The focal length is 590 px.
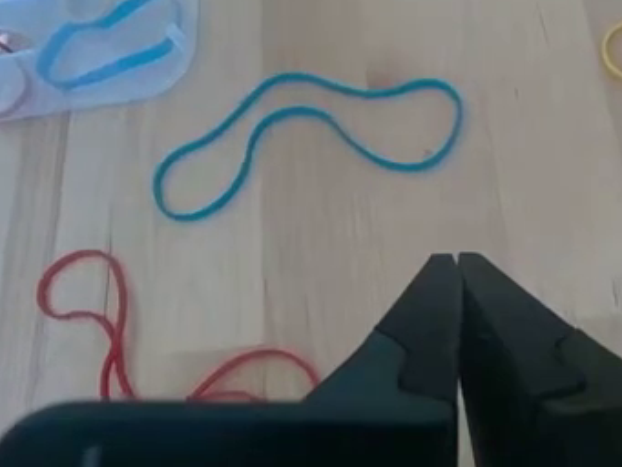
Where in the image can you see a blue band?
[300, 106]

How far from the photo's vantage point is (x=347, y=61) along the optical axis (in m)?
0.252

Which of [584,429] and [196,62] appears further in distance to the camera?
[196,62]

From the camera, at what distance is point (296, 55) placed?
26.0 centimetres

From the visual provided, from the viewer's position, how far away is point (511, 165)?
0.218 m

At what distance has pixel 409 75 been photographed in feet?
0.793

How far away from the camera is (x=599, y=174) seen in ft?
0.681

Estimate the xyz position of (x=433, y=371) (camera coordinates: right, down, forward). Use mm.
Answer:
(14, 15, 66)

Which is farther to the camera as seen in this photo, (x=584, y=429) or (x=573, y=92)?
(x=573, y=92)

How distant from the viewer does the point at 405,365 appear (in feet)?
0.221

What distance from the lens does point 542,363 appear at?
2.62 inches

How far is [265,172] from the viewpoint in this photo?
0.248 metres

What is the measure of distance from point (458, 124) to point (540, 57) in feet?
0.146

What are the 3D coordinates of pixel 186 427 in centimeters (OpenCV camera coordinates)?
(-0.7, 1.1, 3.6)

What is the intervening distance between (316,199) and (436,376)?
17.5 centimetres

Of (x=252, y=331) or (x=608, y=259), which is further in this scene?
(x=252, y=331)

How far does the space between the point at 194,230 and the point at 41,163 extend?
0.282 feet

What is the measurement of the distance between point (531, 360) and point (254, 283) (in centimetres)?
17.4
